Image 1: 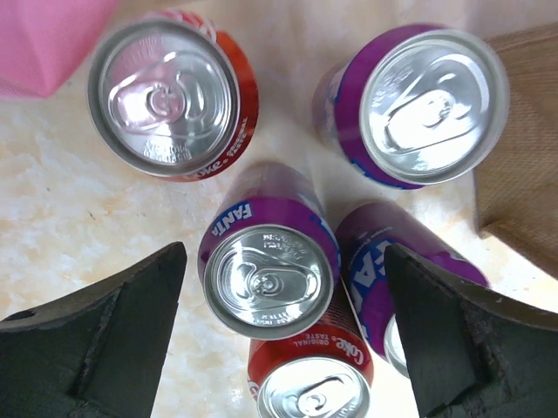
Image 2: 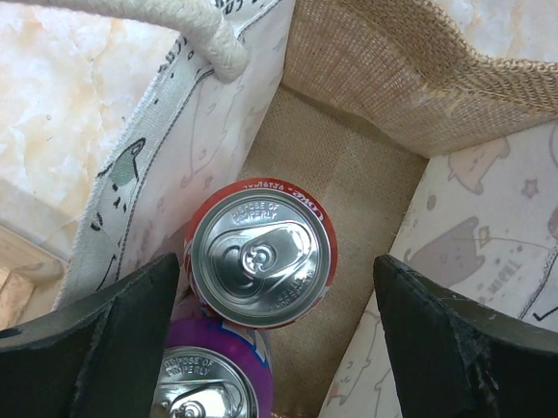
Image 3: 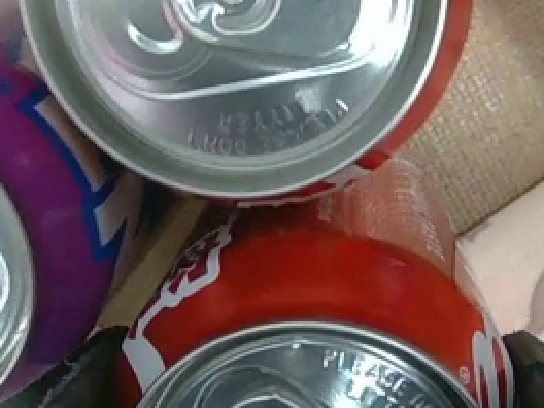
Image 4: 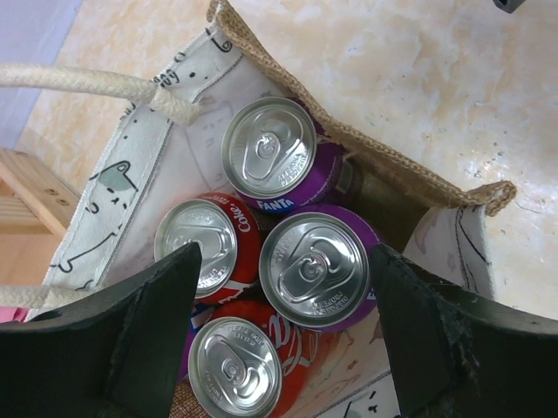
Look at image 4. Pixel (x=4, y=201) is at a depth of 322 millimetres.
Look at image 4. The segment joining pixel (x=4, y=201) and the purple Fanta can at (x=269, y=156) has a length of 300 millimetres.
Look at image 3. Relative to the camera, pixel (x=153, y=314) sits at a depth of 117 millimetres.
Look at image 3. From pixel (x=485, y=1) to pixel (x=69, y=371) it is 142 millimetres.
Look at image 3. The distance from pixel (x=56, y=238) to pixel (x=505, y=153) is 138 millimetres.
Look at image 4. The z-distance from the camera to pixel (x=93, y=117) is 389 millimetres.
